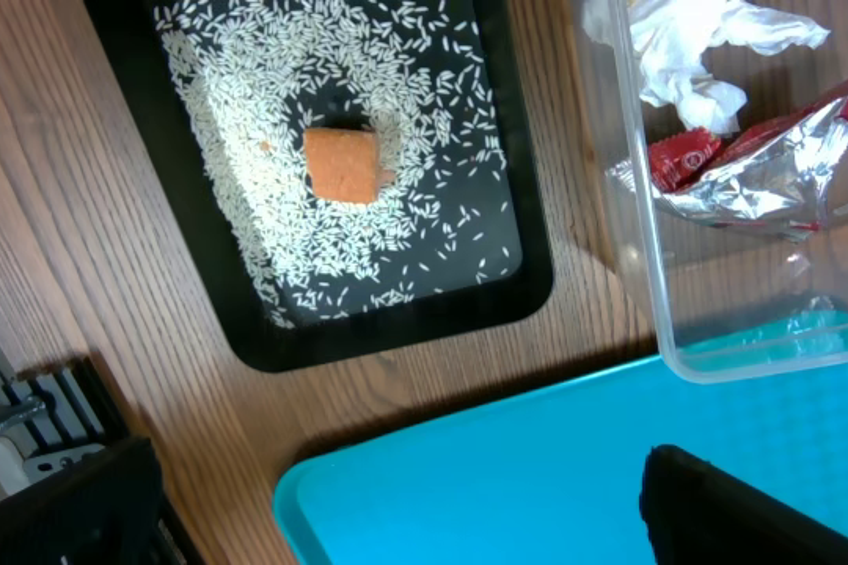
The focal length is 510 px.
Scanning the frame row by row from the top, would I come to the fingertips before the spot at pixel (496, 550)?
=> yes
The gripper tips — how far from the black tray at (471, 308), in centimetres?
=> 21.6
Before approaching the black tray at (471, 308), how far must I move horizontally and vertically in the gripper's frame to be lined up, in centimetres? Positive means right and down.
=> (4.2, 7.5)
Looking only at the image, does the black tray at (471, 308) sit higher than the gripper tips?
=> yes
